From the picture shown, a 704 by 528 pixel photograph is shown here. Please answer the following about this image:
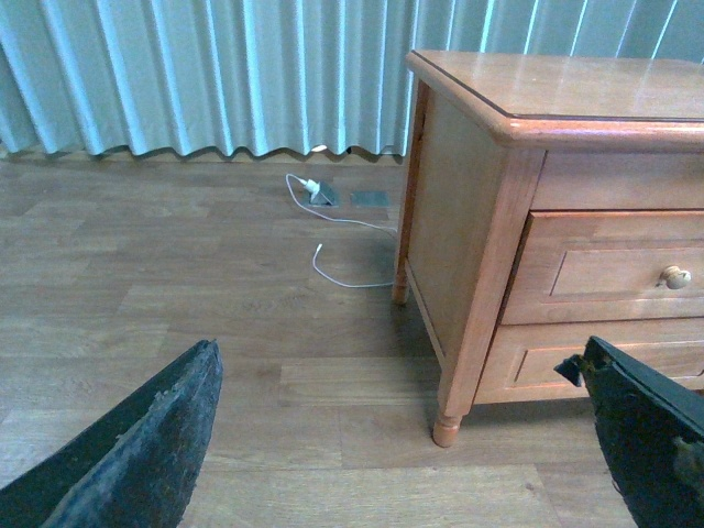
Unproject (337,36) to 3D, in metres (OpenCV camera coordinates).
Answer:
(-0.049, -0.800, 1.493)

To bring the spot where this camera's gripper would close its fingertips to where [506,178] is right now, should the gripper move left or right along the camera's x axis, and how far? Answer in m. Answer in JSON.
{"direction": "right", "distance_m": 0.135}

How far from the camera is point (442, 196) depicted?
614 mm

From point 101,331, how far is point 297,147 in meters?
1.094

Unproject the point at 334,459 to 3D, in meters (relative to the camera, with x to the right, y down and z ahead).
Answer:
(-0.025, 0.283, 0.657)

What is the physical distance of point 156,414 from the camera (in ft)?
0.239

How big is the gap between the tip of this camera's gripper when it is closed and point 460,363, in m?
0.485

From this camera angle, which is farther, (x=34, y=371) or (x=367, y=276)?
(x=367, y=276)

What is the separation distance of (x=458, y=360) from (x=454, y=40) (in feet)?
4.329

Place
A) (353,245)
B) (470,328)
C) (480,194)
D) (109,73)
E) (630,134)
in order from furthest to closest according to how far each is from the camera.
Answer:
(109,73)
(353,245)
(470,328)
(480,194)
(630,134)

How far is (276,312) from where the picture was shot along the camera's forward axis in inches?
37.48

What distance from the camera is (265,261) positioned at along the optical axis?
3.701 ft

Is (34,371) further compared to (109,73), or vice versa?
(109,73)

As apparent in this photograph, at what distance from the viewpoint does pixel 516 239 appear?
1.490ft

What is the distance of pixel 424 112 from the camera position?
69.7 centimetres

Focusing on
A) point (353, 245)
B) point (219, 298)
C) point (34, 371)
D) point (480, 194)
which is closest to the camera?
point (480, 194)

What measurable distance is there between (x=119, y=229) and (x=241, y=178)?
19.51 inches

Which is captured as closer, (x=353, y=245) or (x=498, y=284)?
(x=498, y=284)

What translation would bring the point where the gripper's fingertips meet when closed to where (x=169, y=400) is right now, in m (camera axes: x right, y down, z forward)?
(-0.042, 0.004, -0.026)

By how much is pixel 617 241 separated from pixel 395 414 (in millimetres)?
432

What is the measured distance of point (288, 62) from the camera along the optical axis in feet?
5.076

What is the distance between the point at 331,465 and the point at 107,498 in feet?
2.104

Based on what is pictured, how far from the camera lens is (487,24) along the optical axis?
56.33 inches

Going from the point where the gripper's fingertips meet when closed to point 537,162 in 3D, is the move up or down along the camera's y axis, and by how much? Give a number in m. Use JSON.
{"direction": "up", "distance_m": 0.119}

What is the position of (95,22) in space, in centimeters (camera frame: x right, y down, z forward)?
(-83.4, -80.7, 141.5)

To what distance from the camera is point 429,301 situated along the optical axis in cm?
72.0

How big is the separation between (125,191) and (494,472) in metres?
1.396
